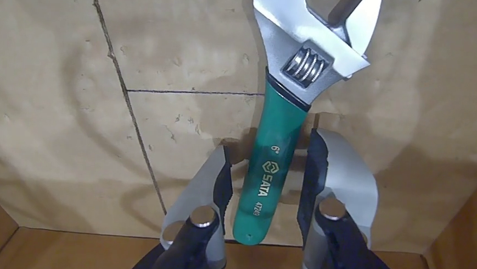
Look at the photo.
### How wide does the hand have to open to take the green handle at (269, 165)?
roughly 18 mm

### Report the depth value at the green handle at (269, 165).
Around 120 mm.

